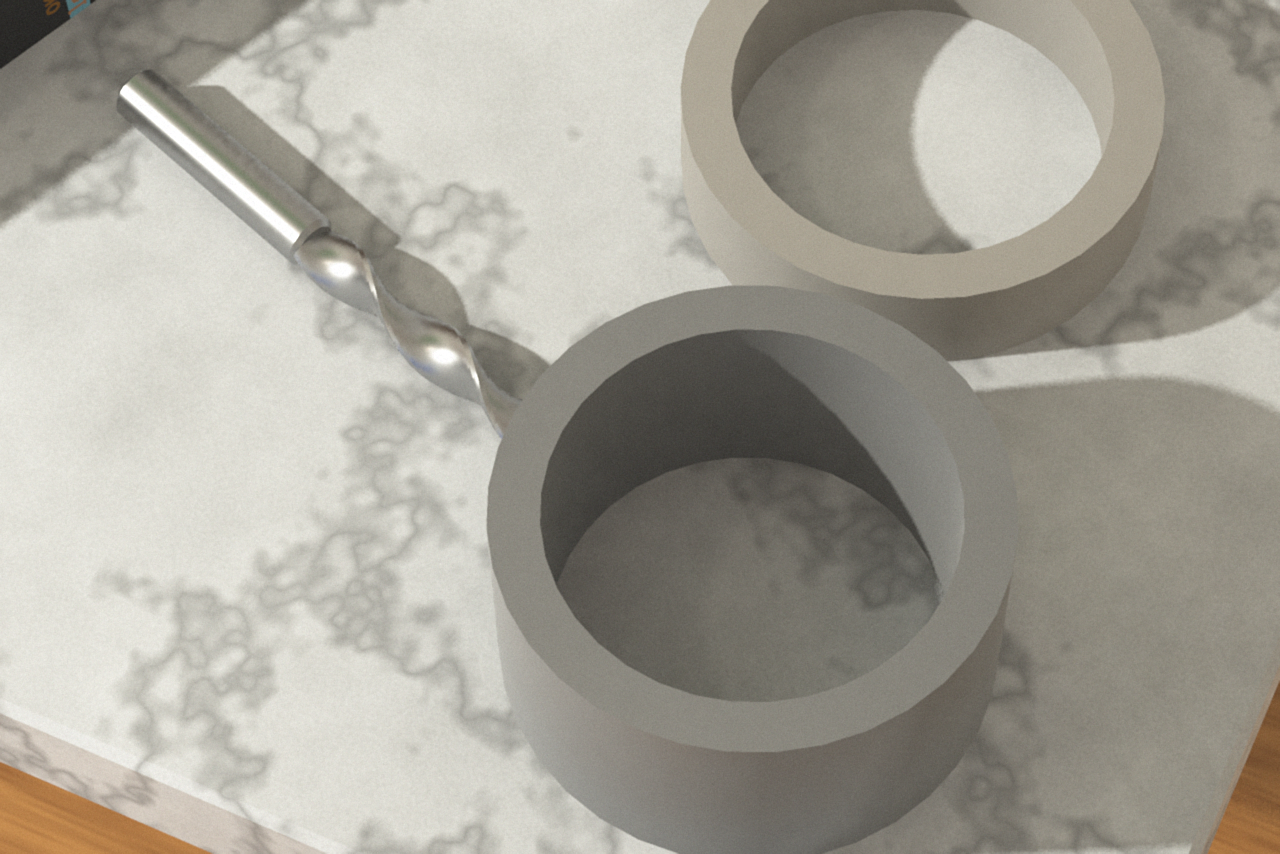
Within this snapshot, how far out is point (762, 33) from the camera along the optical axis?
2.506ft

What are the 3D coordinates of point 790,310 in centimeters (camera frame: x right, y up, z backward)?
(2.8, 2.1, -69.2)

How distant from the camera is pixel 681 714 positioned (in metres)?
0.651

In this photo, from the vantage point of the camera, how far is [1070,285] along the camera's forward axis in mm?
734

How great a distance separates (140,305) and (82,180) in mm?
33

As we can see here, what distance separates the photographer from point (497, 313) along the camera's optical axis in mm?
749

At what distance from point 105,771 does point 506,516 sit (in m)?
0.099

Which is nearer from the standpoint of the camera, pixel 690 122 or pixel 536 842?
pixel 536 842

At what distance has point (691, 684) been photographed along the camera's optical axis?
707 millimetres

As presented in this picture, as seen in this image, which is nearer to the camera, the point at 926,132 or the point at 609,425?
the point at 609,425

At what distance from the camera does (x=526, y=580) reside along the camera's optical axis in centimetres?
66.5

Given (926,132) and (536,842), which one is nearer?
(536,842)

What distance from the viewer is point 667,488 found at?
72.8 centimetres

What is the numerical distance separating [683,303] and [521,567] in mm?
62

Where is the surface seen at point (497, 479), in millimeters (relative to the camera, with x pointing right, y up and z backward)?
(-26, -9, -675)

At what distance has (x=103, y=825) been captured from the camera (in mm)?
1365

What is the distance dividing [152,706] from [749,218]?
0.487 feet

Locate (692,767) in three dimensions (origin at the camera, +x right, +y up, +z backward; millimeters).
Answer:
(9, -60, -656)

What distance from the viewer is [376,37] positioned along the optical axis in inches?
30.82

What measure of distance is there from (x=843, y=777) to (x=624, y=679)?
0.043m

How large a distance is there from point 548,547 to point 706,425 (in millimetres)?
44
